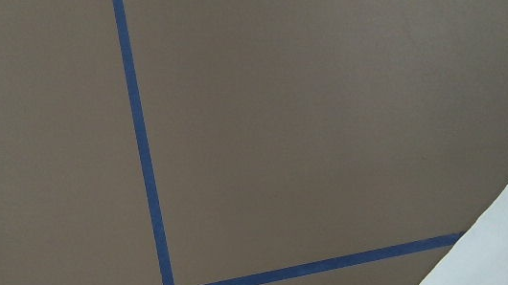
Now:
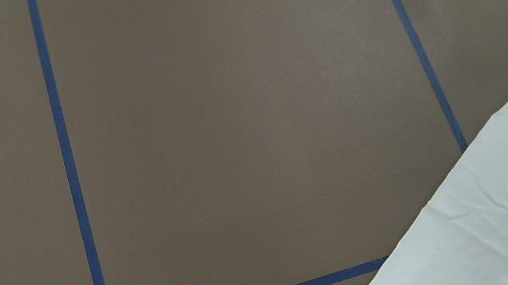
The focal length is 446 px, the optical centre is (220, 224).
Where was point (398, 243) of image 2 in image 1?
[478, 218]
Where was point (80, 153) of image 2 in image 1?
[148, 94]
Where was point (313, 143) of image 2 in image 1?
[396, 103]
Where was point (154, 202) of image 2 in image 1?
[221, 152]
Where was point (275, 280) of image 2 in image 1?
[342, 245]
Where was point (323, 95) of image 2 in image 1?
[411, 51]
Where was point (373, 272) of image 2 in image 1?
[447, 246]
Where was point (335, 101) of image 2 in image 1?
[424, 59]
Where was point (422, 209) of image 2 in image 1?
[507, 185]
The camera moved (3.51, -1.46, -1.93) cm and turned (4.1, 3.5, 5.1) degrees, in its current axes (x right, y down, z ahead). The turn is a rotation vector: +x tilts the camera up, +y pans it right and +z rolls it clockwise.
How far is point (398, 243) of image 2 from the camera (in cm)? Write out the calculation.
Match in image 1: (478, 218)
Lens distortion: small
Corrected for the turn = (478, 218) rotated by (-4.1, -3.5, -5.1) degrees = (443, 229)
Shift in x = 443 - 398 = 45 px
Pixels from centre = 443 - 220 = 223 px
Depth = (focal length * move right - pixels from centre * move ahead) / shift = (446 * 3.51 - 223 * (-1.93)) / 45 = (1565.46 - (-430.39)) / 45 = 1995.85 / 45 = 44.4 cm
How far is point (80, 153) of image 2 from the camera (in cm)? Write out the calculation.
Match in image 1: (148, 94)
Lens distortion: small
Corrected for the turn = (148, 94) rotated by (-4.1, -3.5, -5.1) degrees = (111, 135)
Shift in x = 111 - 80 = 31 px
Pixels from centre = 111 - 220 = -109 px
Depth = (focal length * move right - pixels from centre * move ahead) / shift = (446 * 3.51 - (-109) * (-1.93)) / 31 = (1565.46 - 210.37) / 31 = 1355.09 / 31 = 43.7 cm
